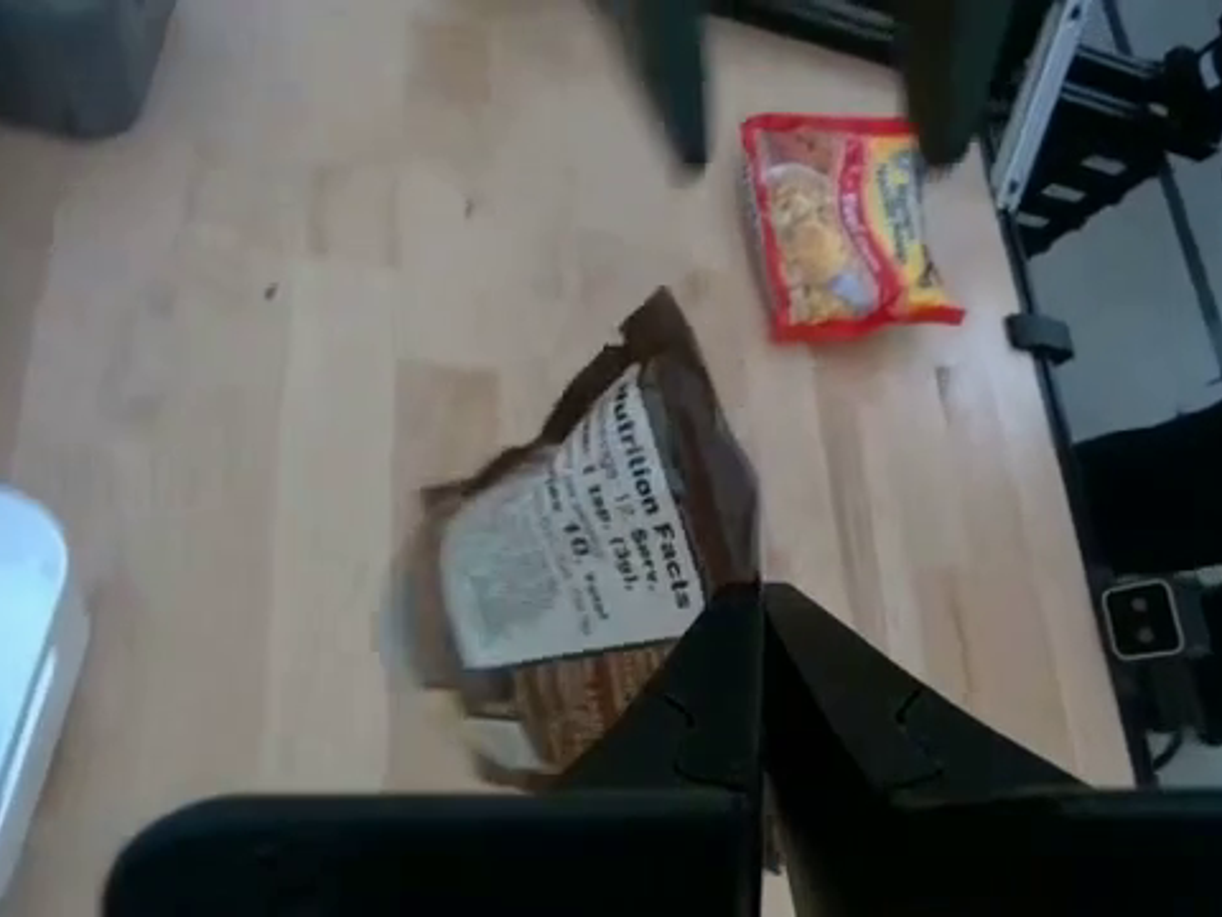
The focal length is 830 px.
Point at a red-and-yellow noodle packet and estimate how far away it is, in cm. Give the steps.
Position in the image: (831, 166)
Edge pixels: (753, 236), (919, 208)
Size in pixels = sqrt((919 - 753)^2 + (236 - 208)^2) = 168 px
Real size ≈ 10.4 cm
Distance from the camera = focal length * real size / size in pixels = 830 * 10.4 / 168 = 51.4 cm
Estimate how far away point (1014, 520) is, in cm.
51.2
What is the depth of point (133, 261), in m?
0.357
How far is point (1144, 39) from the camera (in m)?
2.612
